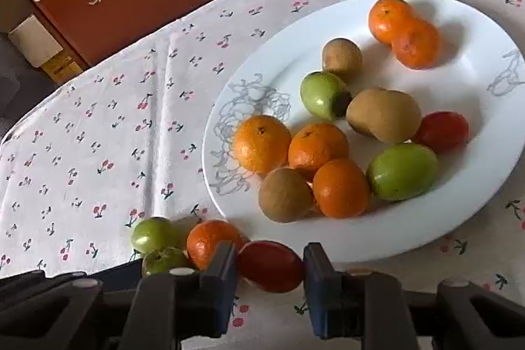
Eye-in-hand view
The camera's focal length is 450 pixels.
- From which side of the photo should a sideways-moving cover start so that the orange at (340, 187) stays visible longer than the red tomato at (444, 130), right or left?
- right
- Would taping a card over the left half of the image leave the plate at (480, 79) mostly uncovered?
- yes
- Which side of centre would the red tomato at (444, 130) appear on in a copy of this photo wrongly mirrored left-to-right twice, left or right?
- right
